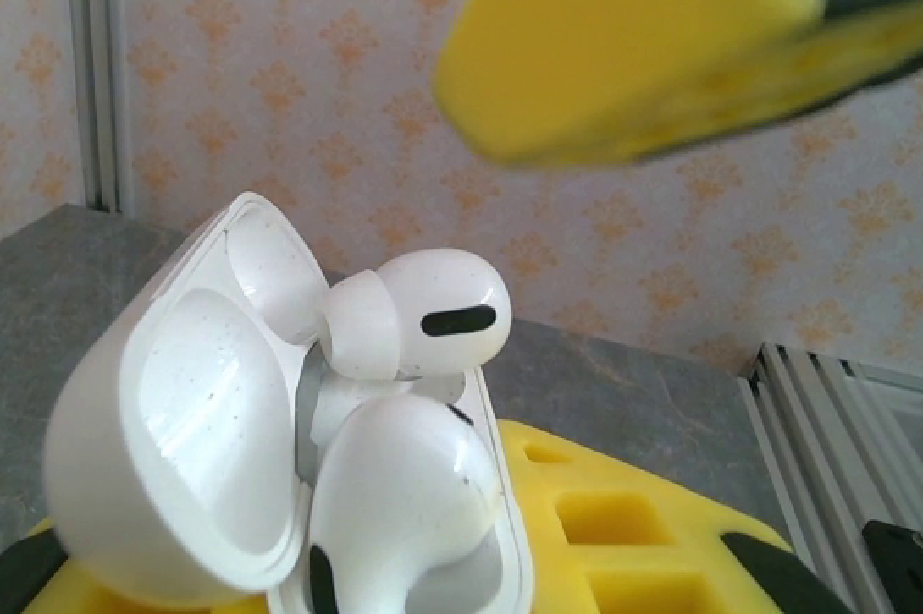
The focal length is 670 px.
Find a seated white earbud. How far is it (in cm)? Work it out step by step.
Position in the image: (408, 499)
Endpoints: (312, 504), (502, 504)
Span in pixels = 502 − 312 = 190 px
Physical span ≈ 1.5 cm
Distance = focal length × physical span / span in pixels = 670 × 1.5 / 190 = 5.3 cm
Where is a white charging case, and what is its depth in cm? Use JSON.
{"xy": [180, 499], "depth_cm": 4.3}
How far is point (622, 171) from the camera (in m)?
0.625
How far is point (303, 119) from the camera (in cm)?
68.4
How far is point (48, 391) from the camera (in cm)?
47.7
